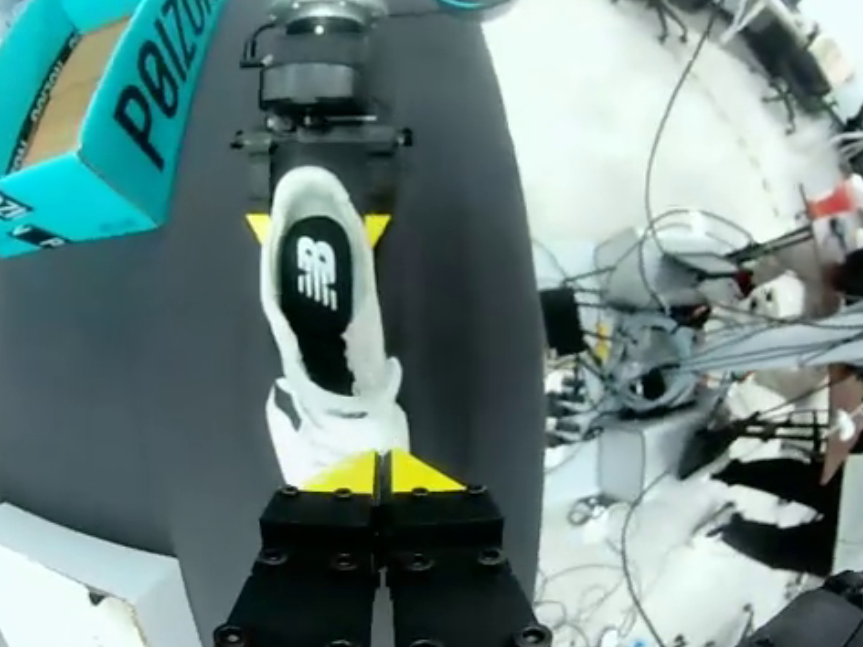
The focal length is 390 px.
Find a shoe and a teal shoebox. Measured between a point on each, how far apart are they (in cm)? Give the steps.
Shoe: at (319, 298), depth ≈ 30.5 cm
Teal shoebox: at (116, 84), depth ≈ 21.8 cm
Offset in the image plane ≈ 24.0 cm
Depth offset = 30.5 - 21.8 = 8.7 cm
Distance = sqrt(offset in the image plane^2 + depth offset^2) = sqrt(24.0^2 + 8.7^2) = 25.5 cm
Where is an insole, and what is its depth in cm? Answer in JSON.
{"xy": [315, 253], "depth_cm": 30.9}
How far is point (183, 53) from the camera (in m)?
0.325
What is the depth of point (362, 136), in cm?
27.1
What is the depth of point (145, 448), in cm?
30.4
